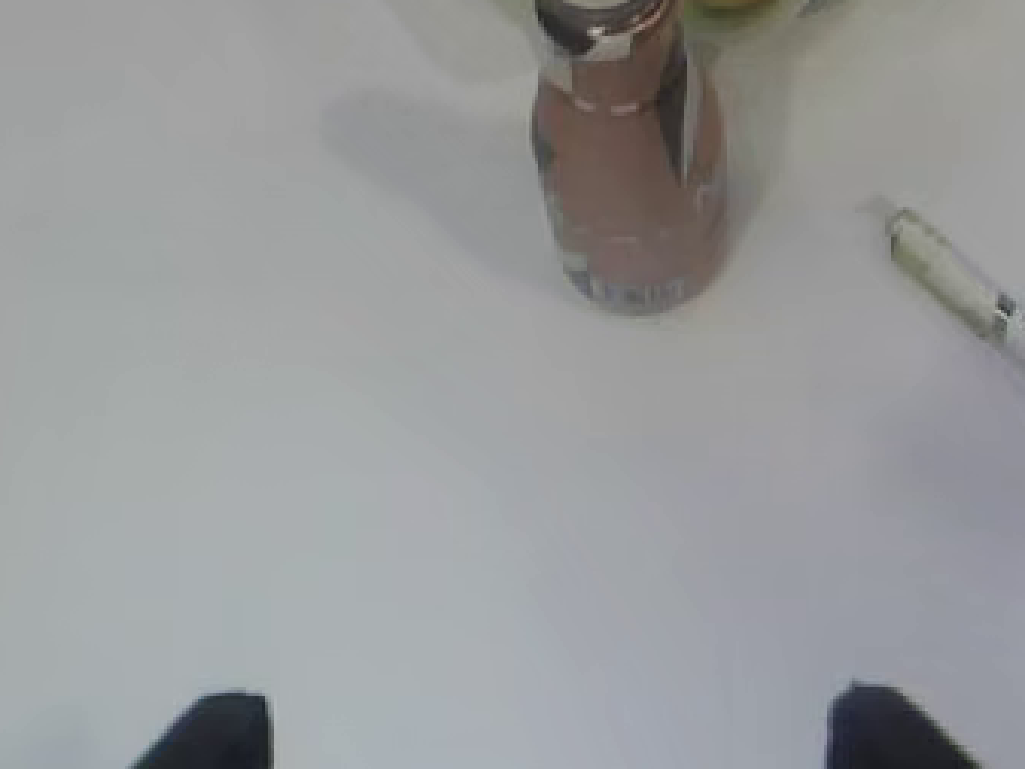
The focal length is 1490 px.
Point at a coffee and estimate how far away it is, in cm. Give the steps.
Position in the image: (621, 123)
Edge pixels: (535, 95), (711, 81)
Size in pixels = √((711 - 535)² + (95 - 81)²) = 177 px
Actual size ≈ 5.0 cm
Distance from the camera = focal length × actual size / size in pixels = 1490 × 5.0 / 177 = 42.1 cm
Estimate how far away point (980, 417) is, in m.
0.47
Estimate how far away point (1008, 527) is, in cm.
45.4
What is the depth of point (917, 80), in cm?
51.9
